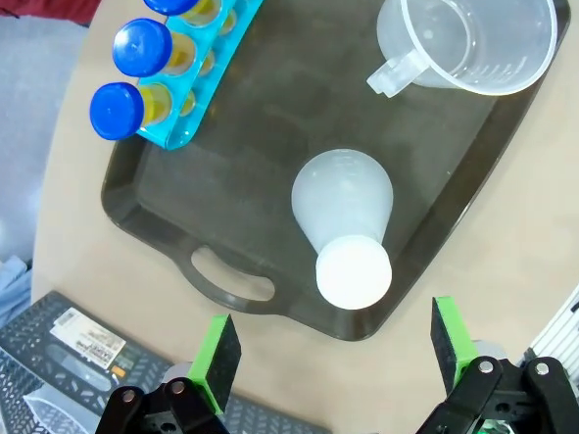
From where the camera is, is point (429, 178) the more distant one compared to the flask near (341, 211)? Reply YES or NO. YES
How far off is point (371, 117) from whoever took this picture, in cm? 28 cm
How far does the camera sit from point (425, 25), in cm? 24 cm
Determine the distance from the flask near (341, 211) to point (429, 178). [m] 0.13 m
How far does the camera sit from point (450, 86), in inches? 7 in
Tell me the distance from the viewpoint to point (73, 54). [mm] 1136 mm
